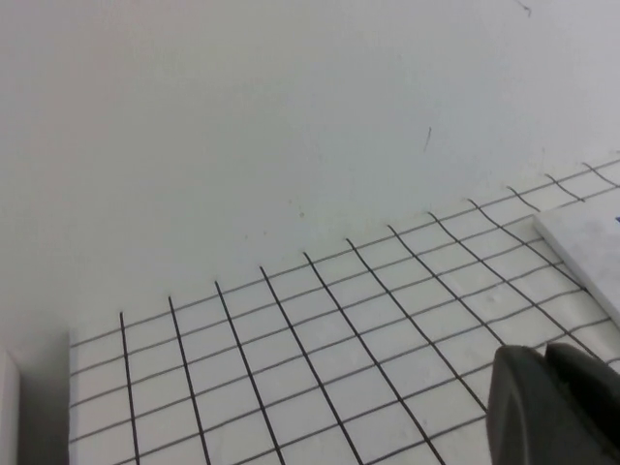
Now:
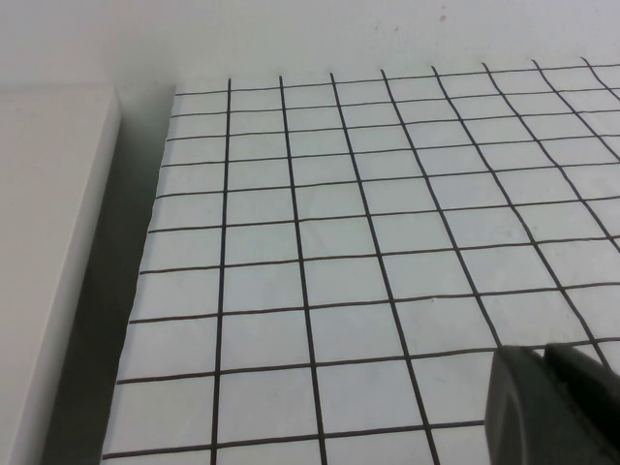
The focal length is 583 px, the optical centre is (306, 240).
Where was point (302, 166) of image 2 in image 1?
[207, 402]
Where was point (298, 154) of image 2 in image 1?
[201, 388]
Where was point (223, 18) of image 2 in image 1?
[102, 265]
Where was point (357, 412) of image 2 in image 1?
out of view
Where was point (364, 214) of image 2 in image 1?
[275, 447]
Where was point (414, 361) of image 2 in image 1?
out of view
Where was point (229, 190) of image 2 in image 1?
[141, 454]
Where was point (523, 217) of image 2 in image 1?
[415, 411]
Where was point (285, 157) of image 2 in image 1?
[189, 396]
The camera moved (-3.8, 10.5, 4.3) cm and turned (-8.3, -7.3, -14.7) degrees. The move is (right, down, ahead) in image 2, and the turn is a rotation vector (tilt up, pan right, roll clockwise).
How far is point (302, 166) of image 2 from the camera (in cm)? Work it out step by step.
Same point in image 1: (207, 402)
Lens distortion: small
Without the rotation = (207, 402) rotated by (8.3, 7.3, 14.7) degrees = (258, 293)
Parallax in y = 293 - 166 = 127 px
Pixels from centre = 293 - 240 = 53 px
Depth = (focal length × move down - pixels from centre × move ahead) / parallax = (583 × 10.5 - 53 × 4.3) / 127 = (6121.5 - 227.9) / 127 = 5893.6 / 127 = 46.4 cm
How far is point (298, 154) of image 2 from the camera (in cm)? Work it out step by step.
Same point in image 1: (201, 388)
Lens distortion: small
Without the rotation = (201, 388) rotated by (8.3, 7.3, 14.7) degrees = (255, 279)
Parallax in y = 279 - 154 = 125 px
Pixels from centre = 279 - 240 = 39 px
Depth = (focal length × move down - pixels from centre × move ahead) / parallax = (583 × 10.5 - 39 × 4.3) / 125 = (6121.5 - 167.7) / 125 = 5953.8 / 125 = 47.6 cm
